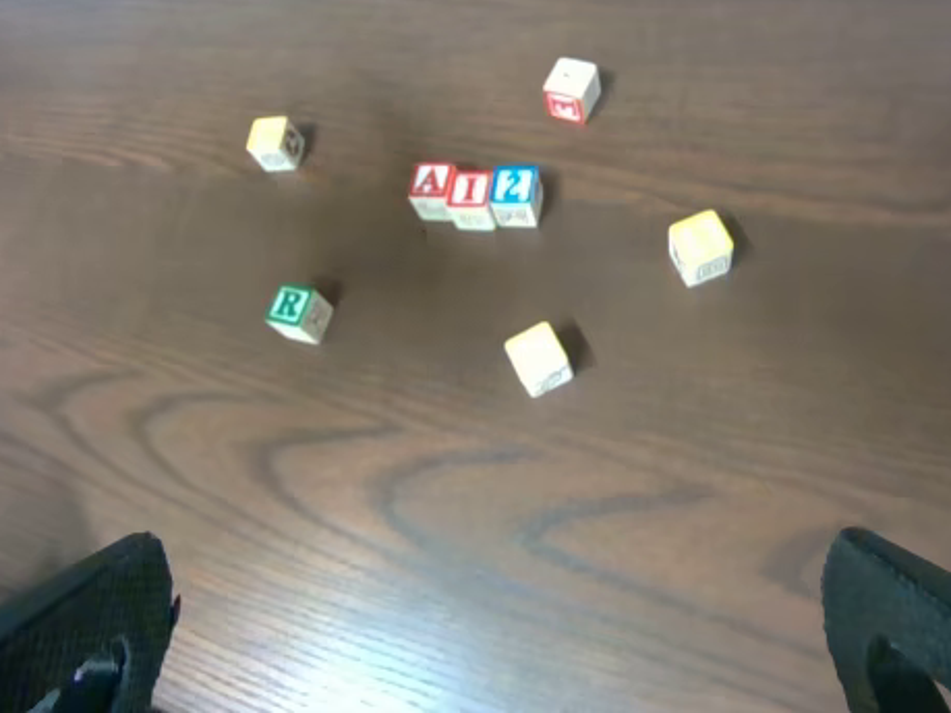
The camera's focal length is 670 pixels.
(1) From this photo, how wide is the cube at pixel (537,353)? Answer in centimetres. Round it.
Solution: 3 centimetres or so.
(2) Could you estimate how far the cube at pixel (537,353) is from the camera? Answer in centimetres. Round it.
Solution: About 40 centimetres from the camera.
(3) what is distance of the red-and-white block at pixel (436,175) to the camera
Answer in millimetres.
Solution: The camera is 475 millimetres from the red-and-white block at pixel (436,175).
